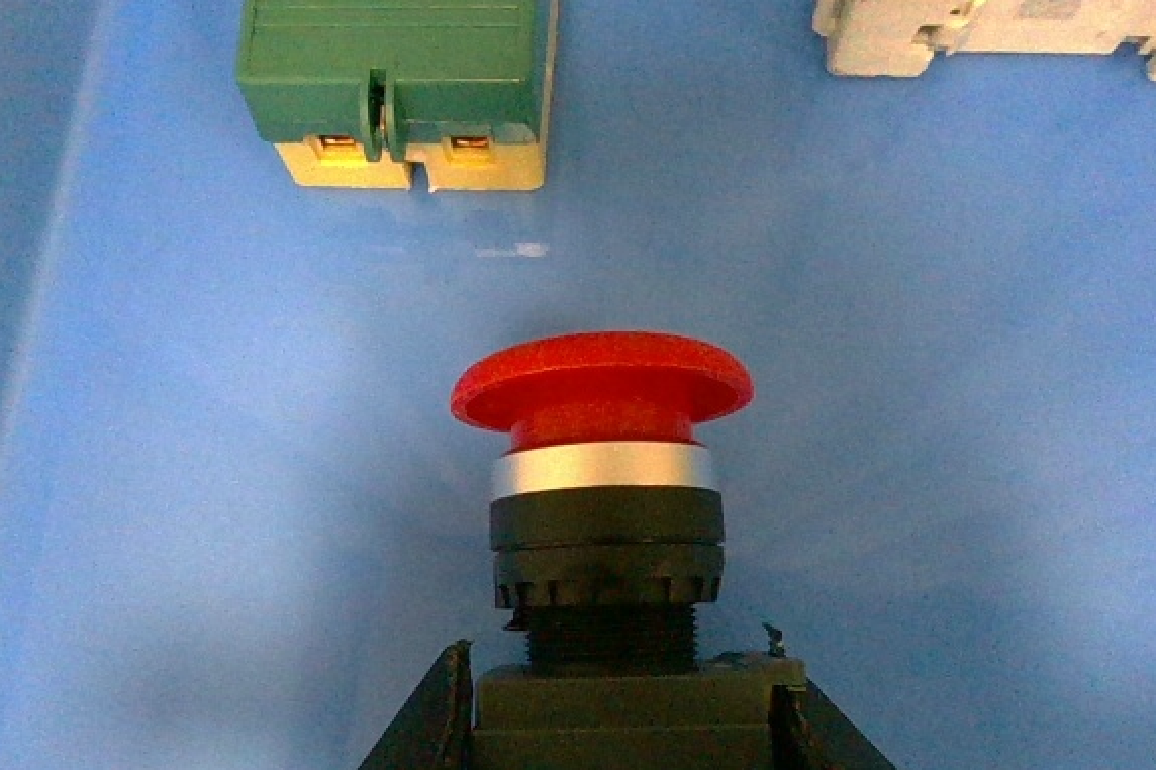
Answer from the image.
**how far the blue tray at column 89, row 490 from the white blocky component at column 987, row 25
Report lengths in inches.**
I'd say 6.2 inches.

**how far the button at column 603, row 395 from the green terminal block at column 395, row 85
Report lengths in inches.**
I'd say 2.1 inches.

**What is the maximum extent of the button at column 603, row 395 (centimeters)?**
Roughly 3.4 centimeters.

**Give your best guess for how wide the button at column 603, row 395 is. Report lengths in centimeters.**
The button at column 603, row 395: about 1.1 centimeters.

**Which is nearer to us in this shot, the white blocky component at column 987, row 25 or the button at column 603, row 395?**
Pretty sure it's the button.

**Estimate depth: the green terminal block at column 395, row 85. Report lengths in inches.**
It's 4.2 inches away.

